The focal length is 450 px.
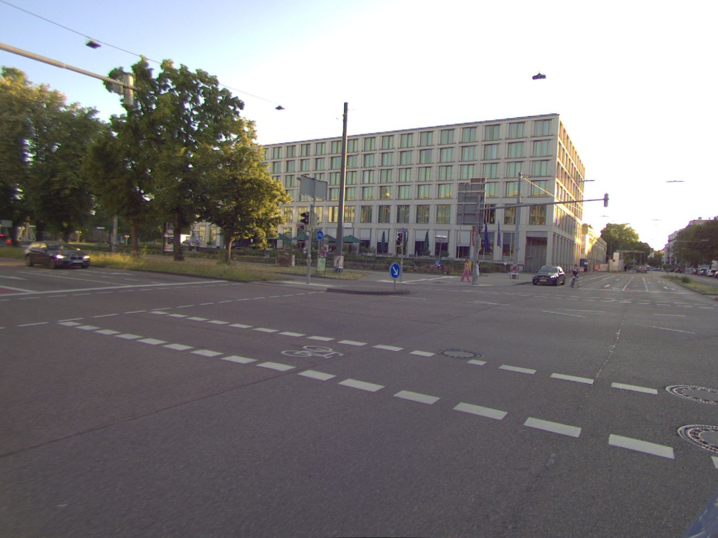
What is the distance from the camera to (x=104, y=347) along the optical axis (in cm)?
701

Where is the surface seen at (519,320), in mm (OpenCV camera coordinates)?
(4007, 1224, 10908)

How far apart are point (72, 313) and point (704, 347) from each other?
42.8 ft

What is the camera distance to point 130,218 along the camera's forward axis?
136 feet

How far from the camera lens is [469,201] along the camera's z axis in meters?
31.3

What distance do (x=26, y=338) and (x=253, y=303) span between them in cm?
576

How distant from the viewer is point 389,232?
79064mm

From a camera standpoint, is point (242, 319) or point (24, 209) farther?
point (24, 209)

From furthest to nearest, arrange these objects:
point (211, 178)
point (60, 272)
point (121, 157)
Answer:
1. point (121, 157)
2. point (211, 178)
3. point (60, 272)

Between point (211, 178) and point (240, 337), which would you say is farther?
point (211, 178)

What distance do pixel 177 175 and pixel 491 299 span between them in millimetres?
27621

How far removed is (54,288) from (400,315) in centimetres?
1219

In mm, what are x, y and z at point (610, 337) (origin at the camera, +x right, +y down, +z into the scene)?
(5006, 1309, 8663)

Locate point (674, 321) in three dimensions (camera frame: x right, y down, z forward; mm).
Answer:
(8348, 1337, 11433)

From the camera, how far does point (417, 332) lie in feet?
28.4

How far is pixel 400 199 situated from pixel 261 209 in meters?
47.9

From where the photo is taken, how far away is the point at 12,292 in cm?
1417

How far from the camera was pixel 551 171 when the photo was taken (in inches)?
2528

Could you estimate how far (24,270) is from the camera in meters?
23.3

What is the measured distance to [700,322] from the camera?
11522mm

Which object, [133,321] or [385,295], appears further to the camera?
[385,295]

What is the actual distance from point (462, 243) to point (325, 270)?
141 ft

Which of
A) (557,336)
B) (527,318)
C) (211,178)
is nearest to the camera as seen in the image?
(557,336)
